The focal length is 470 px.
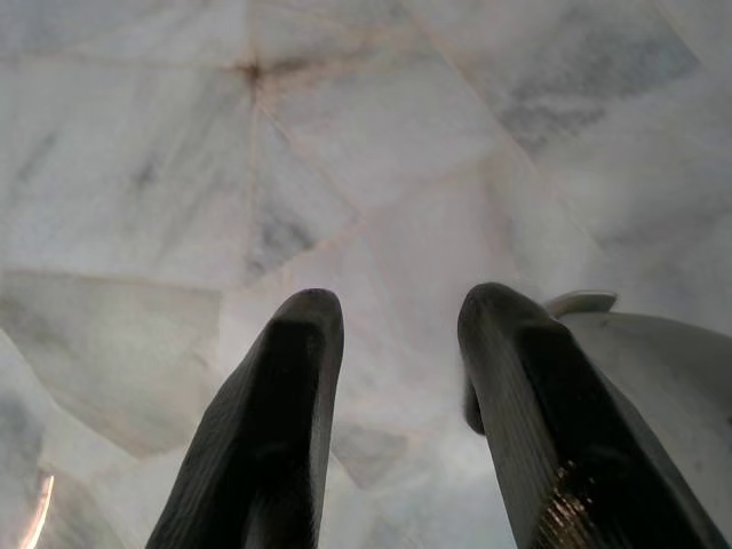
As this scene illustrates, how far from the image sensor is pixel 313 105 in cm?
67.9

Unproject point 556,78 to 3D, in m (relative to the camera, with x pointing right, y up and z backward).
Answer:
(0.261, 0.273, -0.650)

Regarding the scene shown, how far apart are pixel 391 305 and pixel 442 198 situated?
0.553 feet

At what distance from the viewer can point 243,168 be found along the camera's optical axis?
68.9 centimetres

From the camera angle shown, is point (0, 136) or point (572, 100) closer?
point (572, 100)

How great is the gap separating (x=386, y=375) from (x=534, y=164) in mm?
364

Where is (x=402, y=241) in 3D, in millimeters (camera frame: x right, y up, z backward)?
(46, 45, -667)

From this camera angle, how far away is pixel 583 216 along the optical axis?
2.123ft

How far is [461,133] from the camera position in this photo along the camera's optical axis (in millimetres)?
660

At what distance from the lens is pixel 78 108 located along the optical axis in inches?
30.09

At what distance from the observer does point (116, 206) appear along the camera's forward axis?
0.714 metres

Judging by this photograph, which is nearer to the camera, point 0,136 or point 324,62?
point 324,62

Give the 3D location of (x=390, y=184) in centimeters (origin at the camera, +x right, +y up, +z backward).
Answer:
(3.0, 12.7, -66.9)

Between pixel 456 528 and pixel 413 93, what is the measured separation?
62.6cm

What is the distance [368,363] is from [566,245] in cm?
32.3

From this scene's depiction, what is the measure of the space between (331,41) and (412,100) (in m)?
0.148

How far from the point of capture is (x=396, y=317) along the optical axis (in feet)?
2.184

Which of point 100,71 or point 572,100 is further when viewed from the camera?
point 100,71

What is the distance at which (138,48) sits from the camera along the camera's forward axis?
2.452 ft

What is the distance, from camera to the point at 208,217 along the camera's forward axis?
0.693 metres

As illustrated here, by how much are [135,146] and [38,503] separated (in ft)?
1.906
